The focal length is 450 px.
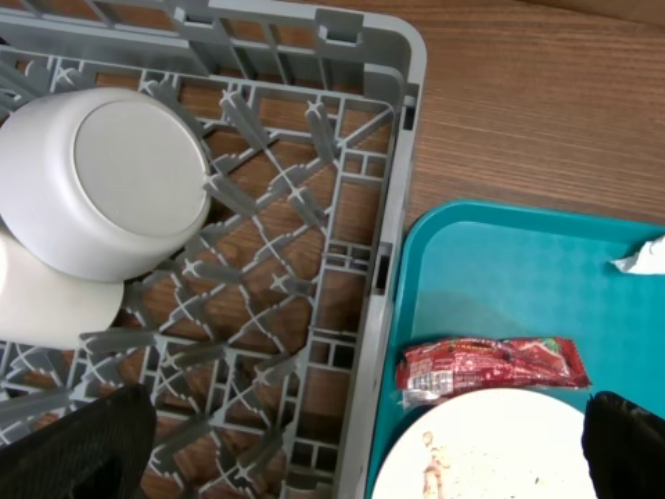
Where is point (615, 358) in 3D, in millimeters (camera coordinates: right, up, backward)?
(211, -81, -316)

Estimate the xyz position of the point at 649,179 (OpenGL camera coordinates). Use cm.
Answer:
(25.1, 5.6, -33.4)

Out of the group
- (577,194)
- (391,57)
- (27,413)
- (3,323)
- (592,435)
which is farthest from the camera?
(577,194)

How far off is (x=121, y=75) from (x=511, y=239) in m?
0.343

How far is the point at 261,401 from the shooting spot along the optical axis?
1.076 ft

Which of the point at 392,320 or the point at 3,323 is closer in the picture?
the point at 3,323

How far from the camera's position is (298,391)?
0.324m

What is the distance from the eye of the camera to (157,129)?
0.278 m

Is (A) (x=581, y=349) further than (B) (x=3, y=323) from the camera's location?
Yes

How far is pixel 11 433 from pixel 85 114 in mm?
233

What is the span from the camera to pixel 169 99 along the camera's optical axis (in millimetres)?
337

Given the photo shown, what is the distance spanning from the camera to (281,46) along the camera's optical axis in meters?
0.311

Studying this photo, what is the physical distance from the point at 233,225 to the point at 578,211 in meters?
0.268

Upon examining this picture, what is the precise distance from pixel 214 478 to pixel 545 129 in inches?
14.45

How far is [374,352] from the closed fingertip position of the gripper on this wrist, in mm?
146

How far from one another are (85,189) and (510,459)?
31.4 centimetres

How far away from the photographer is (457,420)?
12.16 inches

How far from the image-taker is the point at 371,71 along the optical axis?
0.307 metres

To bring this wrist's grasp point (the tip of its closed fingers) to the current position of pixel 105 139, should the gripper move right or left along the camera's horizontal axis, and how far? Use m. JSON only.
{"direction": "left", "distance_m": 0.129}

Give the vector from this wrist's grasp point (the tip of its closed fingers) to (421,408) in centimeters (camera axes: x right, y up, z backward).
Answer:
(5.8, -8.2, -22.8)

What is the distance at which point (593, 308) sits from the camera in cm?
32.3

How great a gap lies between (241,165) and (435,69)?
178 mm

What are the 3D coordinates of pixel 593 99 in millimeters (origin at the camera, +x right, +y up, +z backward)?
(213, 123, -349)

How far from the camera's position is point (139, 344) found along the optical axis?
32.0cm

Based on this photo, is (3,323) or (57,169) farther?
(3,323)

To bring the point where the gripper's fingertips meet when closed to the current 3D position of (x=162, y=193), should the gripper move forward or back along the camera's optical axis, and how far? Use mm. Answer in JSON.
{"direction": "forward", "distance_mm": 179}

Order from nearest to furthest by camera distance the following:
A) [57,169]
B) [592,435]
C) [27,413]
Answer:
1. [592,435]
2. [57,169]
3. [27,413]
